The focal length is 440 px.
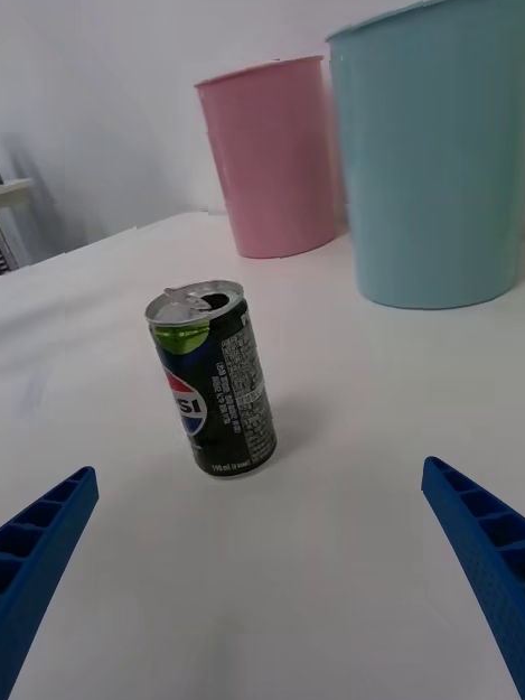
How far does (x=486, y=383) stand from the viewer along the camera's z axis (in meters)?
0.29

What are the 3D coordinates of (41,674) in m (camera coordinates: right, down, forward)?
(-0.091, 0.134, 0.178)

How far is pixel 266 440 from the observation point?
0.26m

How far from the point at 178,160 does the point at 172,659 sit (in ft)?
3.17

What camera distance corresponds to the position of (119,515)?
0.25m

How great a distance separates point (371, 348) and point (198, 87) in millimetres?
407

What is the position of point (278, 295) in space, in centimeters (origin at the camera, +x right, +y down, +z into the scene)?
(1.7, -6.1, 49.3)

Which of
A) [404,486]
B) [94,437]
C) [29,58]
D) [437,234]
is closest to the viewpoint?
[404,486]

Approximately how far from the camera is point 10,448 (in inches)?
12.79

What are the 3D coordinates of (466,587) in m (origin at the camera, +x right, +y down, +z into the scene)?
(0.083, 0.097, 0.179)

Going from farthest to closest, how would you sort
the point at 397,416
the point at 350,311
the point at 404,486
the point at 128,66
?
1. the point at 128,66
2. the point at 350,311
3. the point at 397,416
4. the point at 404,486

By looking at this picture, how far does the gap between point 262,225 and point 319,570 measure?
476 mm

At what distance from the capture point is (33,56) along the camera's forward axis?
126.1 cm

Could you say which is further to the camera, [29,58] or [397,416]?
[29,58]

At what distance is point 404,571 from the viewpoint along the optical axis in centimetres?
18.9

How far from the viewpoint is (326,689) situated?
0.513 ft

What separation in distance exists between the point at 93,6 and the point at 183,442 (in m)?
1.07

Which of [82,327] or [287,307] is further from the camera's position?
[82,327]

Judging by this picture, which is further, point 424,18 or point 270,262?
point 270,262

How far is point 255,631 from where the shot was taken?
0.586 feet

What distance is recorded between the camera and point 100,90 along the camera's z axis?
1.07m

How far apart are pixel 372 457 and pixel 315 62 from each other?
0.49m

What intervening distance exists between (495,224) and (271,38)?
48.7cm
